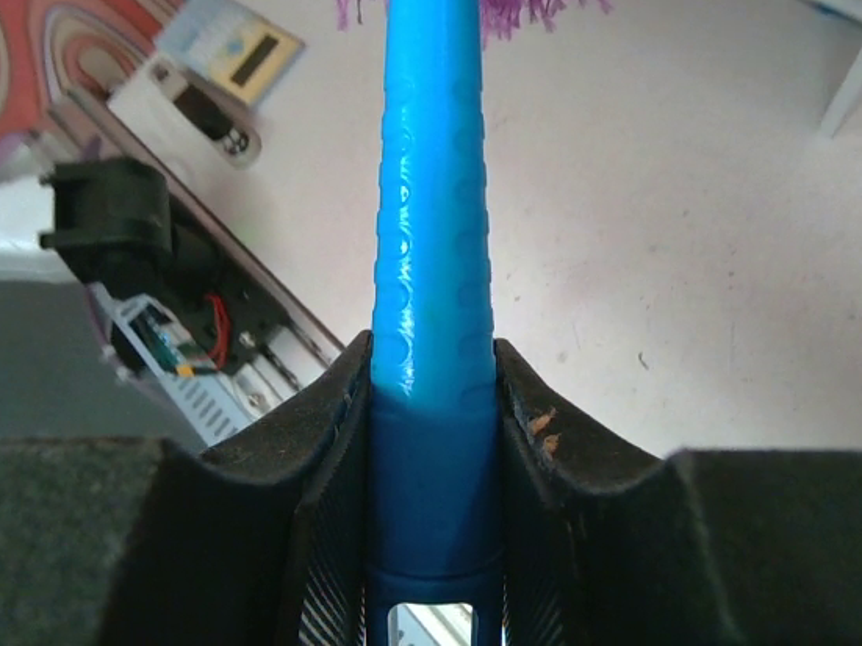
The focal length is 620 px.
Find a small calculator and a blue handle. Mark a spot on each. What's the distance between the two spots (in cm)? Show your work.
Small calculator: pixel (224, 43), depth ≈ 61.2 cm
Blue handle: pixel (434, 423), depth ≈ 10.1 cm
Offset across the image ≈ 33.6 cm
Depth offset = 61.2 - 10.1 = 51.1 cm
Distance = √(offset across the image² + depth offset²) = √(33.6² + 51.1²) = 61.2 cm
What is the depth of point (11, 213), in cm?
40.1
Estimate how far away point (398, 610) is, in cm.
10.0
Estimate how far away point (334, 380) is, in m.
0.110
